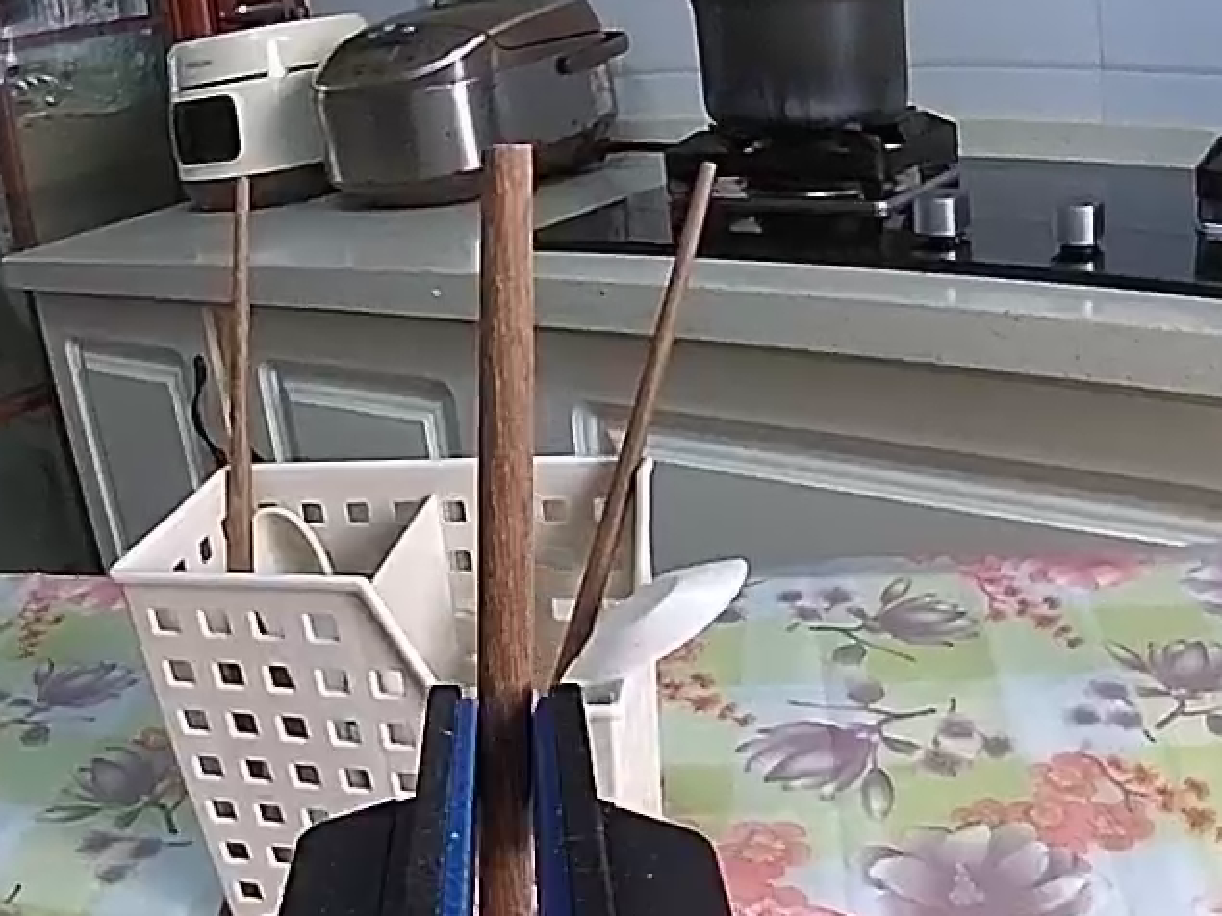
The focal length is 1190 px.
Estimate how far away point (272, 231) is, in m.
1.232
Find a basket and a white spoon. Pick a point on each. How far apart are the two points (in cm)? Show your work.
Basket: pixel (295, 680), depth ~ 33.5 cm
White spoon: pixel (668, 610), depth ~ 32.0 cm
Offset across the image ~ 10.7 cm
Depth offset = 33.5 - 32.0 = 1.5 cm
Distance = sqrt(offset across the image**2 + depth offset**2) = sqrt(10.7**2 + 1.5**2) = 10.8 cm
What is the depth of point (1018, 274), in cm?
71.1
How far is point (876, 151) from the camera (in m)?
0.905
